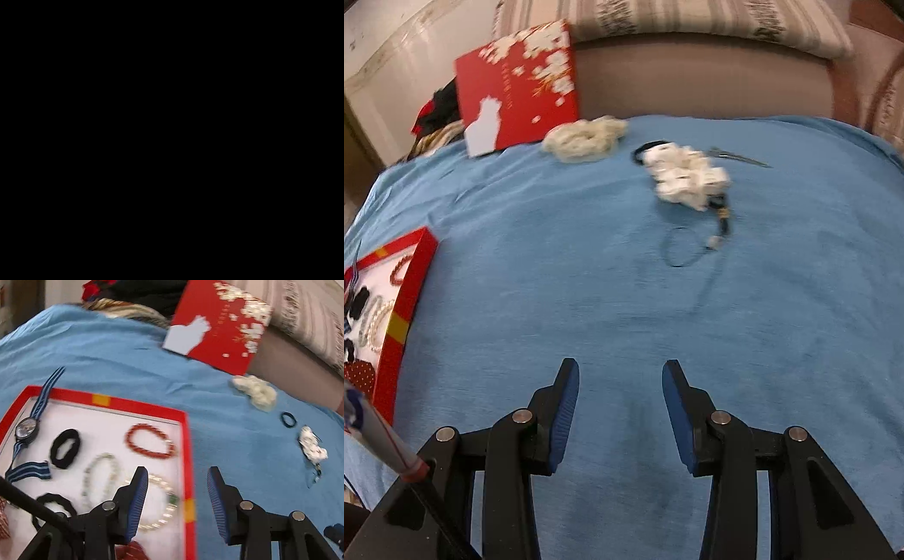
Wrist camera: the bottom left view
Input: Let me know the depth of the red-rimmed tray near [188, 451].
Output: approx. 218 mm
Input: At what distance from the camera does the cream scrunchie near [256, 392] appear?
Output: approx. 373 mm
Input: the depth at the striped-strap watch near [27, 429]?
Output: approx. 181 mm
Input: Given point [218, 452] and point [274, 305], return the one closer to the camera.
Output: point [218, 452]
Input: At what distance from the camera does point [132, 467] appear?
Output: approx. 208 mm
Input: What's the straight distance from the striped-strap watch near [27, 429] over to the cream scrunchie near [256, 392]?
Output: approx. 442 mm
